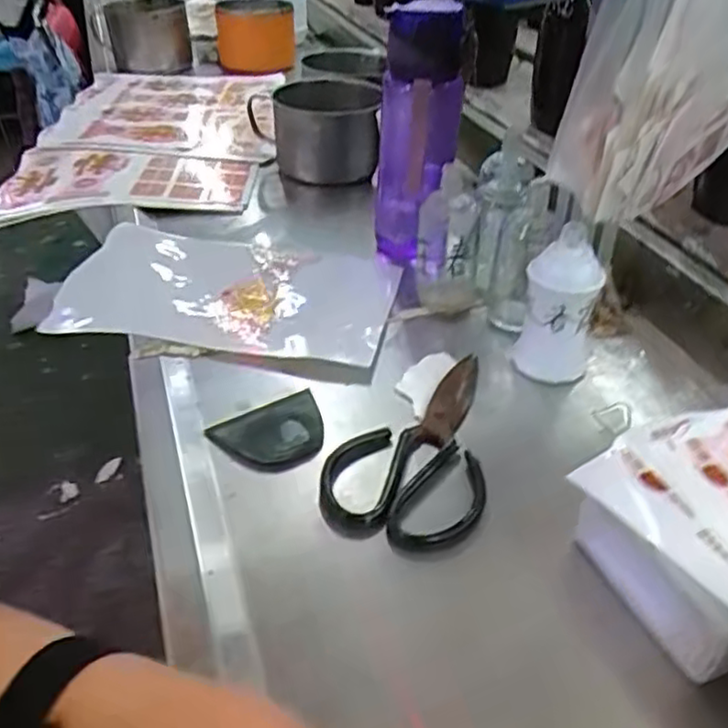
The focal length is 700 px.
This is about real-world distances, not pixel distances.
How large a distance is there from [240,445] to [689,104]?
0.366 metres

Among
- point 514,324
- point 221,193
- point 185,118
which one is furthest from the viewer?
point 185,118

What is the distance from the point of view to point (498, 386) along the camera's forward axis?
1.865 ft

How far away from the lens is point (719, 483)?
0.380 meters

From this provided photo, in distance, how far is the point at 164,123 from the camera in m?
0.862

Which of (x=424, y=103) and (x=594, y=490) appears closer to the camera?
(x=594, y=490)

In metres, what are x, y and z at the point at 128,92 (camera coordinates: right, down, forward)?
(-0.318, -0.368, 0.945)

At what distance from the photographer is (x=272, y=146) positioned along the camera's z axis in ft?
2.690

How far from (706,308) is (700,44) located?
0.754 ft

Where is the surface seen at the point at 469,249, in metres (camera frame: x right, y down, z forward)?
(0.091, -0.098, 0.598)

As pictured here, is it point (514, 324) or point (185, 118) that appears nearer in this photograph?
point (514, 324)

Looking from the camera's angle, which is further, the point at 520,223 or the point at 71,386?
the point at 71,386

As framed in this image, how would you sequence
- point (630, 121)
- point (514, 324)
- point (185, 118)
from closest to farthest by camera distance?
point (630, 121), point (514, 324), point (185, 118)

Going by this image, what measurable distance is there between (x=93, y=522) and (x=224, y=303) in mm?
668

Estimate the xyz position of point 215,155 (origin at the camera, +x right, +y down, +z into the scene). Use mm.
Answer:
(-175, -247, 827)

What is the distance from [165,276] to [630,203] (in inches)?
15.84

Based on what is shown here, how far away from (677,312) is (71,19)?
1235 mm

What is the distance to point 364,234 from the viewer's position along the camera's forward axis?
0.694m

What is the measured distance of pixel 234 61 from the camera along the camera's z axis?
112.1 cm

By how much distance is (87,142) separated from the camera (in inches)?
32.15

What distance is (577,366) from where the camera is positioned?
54.1 cm

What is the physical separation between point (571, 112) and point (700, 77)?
8.6 centimetres

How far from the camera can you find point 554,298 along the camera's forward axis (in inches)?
20.05
